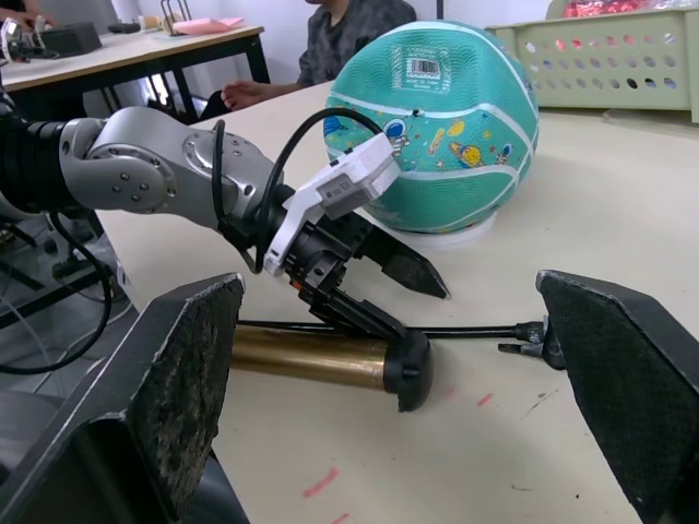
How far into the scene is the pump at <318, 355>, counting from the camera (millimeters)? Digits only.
261
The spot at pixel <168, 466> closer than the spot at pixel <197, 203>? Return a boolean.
True
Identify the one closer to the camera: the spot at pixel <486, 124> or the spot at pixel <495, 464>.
spot at pixel <495, 464>
